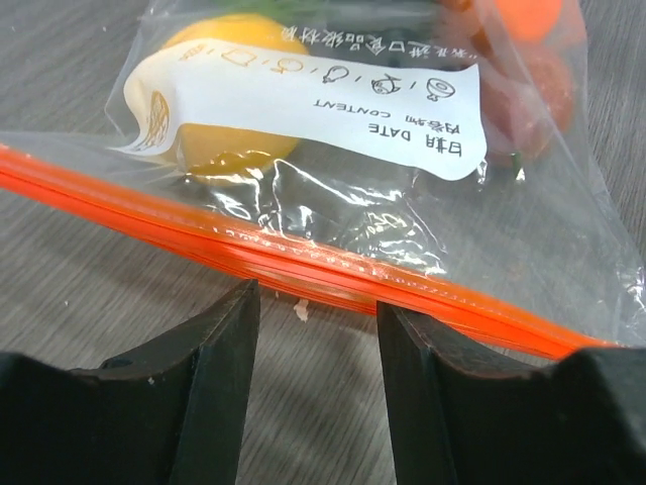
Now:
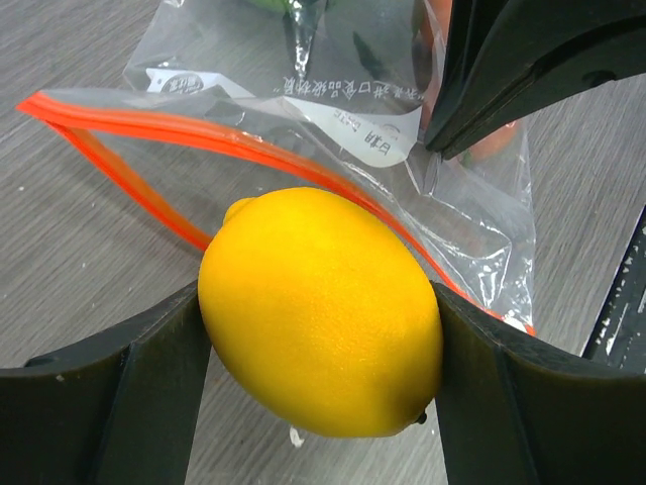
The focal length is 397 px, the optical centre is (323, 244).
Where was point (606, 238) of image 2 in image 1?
out of view
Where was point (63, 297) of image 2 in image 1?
hidden
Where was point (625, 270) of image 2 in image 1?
out of view
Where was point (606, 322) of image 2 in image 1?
out of view
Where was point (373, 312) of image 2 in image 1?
out of view
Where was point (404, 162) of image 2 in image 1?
moved
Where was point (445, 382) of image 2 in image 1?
on the gripper
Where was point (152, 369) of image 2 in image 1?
on the gripper
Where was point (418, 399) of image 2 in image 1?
moved
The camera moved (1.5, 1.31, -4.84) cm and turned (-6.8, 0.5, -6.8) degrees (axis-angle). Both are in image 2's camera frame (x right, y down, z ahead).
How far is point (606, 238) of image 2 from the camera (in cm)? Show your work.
In image 1: out of view, so can't triangulate
Depth ~ 27.2 cm
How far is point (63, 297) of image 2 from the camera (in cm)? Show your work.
In image 1: hidden, so can't triangulate
Depth ~ 19.0 cm
